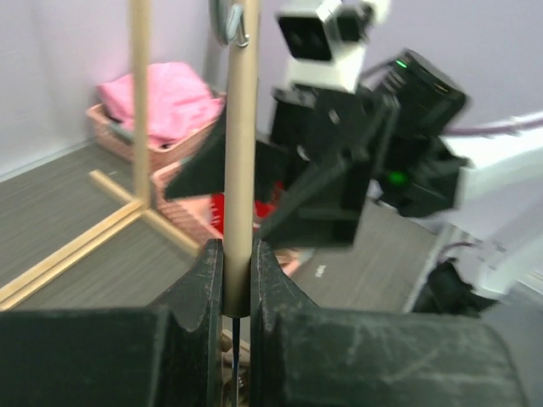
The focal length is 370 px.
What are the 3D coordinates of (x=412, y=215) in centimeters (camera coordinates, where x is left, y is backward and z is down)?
(-13.4, -36.3, 1.2)

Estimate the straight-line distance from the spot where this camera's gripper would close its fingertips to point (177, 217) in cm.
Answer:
50.2

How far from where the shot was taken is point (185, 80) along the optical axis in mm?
827

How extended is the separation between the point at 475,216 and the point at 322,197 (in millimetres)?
737

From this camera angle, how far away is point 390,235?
0.80m

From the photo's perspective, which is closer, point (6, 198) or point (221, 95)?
point (6, 198)

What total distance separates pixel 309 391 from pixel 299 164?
10.48 inches

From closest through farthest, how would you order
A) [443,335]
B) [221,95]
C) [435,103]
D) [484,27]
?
[443,335] < [435,103] < [484,27] < [221,95]

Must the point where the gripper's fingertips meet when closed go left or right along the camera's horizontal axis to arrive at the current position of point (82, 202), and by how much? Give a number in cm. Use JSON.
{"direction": "left", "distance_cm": 33.7}

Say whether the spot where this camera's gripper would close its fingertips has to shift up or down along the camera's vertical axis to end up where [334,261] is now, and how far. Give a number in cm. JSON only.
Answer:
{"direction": "down", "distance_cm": 9.1}

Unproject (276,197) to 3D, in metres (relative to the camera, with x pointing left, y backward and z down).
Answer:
(-0.003, -0.305, -0.005)

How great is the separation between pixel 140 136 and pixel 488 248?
1.702 feet

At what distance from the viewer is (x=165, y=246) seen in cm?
63.3

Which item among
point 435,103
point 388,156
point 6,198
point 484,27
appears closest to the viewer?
point 435,103

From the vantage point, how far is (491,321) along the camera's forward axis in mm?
698

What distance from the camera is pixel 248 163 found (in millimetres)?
123

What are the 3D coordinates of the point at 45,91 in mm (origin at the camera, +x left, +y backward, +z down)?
(428, -655, -212)

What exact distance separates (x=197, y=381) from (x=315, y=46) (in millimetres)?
255

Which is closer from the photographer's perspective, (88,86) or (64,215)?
(64,215)

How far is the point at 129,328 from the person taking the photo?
0.03 meters

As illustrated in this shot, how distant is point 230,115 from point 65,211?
62.4 centimetres

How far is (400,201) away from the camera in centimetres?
35.4

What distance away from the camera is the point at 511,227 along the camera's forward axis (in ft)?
1.65

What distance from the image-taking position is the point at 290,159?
0.29 metres

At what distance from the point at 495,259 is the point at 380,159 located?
36.5 centimetres

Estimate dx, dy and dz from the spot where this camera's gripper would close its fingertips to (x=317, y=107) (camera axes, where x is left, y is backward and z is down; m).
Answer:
(-0.048, -0.118, -0.088)

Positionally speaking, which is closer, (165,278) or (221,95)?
(165,278)
